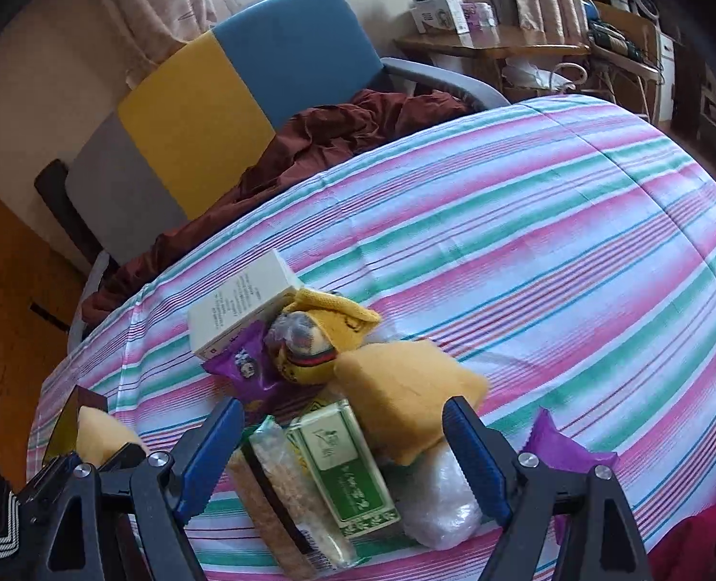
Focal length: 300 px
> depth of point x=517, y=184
approx. 251mm
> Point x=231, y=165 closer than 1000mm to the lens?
yes
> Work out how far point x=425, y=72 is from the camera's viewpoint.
approx. 540mm
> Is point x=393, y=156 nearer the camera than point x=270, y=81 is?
yes
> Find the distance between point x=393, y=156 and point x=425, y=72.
approx. 420mm
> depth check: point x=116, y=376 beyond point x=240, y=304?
yes
